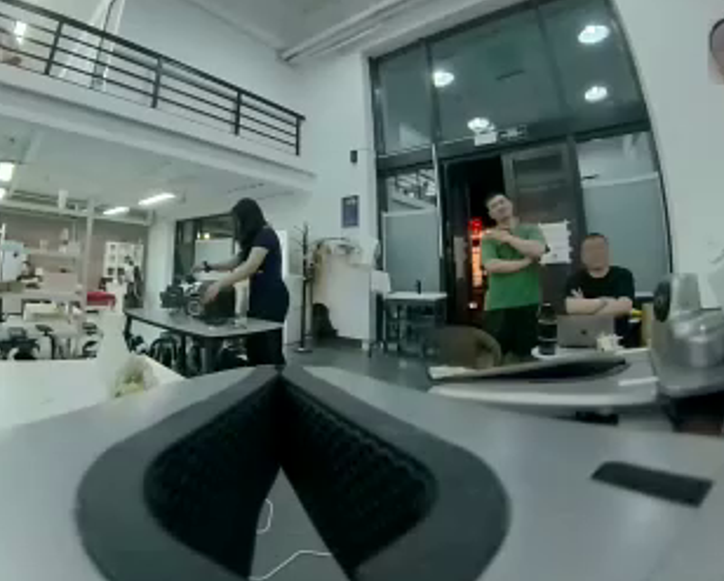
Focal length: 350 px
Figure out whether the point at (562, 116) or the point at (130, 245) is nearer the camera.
point at (562, 116)
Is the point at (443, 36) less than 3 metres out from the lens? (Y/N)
N
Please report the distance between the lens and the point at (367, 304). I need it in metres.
4.86
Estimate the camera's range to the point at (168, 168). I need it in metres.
4.01
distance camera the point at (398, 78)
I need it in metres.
4.71
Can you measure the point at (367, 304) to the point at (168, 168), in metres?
3.26
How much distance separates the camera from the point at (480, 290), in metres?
4.53
